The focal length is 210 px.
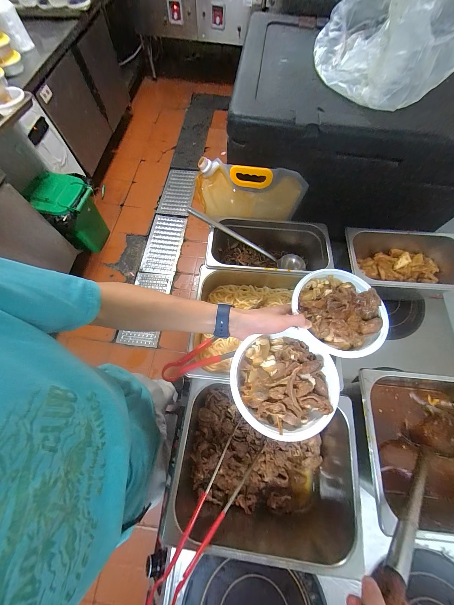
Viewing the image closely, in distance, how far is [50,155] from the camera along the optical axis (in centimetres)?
150.3

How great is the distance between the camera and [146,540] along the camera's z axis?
3.553ft

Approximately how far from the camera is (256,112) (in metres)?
0.46

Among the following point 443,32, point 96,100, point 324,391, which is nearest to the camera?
point 324,391

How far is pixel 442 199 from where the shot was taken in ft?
1.86

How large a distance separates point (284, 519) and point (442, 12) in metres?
1.01

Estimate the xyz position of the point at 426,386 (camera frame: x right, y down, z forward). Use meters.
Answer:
(0.508, 0.214, 0.545)

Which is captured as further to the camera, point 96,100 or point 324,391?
point 96,100

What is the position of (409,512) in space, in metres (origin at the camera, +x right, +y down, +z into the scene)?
(0.280, 0.323, 0.328)

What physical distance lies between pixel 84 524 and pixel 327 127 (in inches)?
30.20

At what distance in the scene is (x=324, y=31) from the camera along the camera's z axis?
1.921 feet

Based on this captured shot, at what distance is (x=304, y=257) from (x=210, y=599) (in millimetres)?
809

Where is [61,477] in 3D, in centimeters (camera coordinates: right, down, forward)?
(-17.7, 18.7, 22.9)

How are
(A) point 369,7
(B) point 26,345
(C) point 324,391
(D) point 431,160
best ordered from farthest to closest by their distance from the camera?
(A) point 369,7 → (D) point 431,160 → (C) point 324,391 → (B) point 26,345

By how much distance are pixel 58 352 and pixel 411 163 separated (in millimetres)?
778

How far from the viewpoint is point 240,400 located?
336mm

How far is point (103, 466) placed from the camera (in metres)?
0.30

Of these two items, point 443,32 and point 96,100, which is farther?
point 96,100

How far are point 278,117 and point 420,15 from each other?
272 millimetres

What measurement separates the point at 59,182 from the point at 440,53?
1863 millimetres

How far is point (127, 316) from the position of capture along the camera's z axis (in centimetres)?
35.2

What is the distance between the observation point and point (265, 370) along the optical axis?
36.2 centimetres

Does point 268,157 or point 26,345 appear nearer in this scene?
point 26,345
